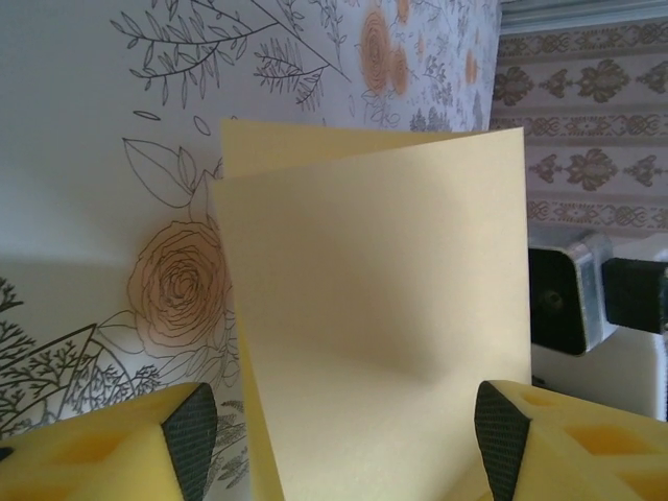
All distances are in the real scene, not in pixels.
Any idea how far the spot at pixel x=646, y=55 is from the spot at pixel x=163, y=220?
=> Estimated: 78.2 cm.
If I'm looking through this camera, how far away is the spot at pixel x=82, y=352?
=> It's about 9.6 cm away.
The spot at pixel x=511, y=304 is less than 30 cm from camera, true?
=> Yes.
